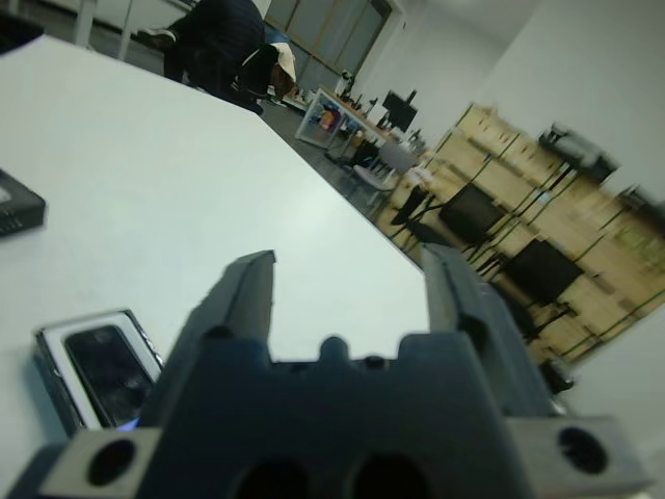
Which is at a greater distance from the camera, the spot at column 10, row 190 or the spot at column 136, row 411? Use a full sentence. -> Between the spot at column 10, row 190 and the spot at column 136, row 411, the greater distance from the camera belongs to the spot at column 10, row 190.
Let me know the depth of the spot at column 19, row 188. Use a full sentence. -> The spot at column 19, row 188 has a depth from the camera of 214 mm.
What depth would a depth sensor at the camera report for the spot at column 649, row 217? Use a full sentence. -> The image puts the spot at column 649, row 217 at a depth of 2110 mm.
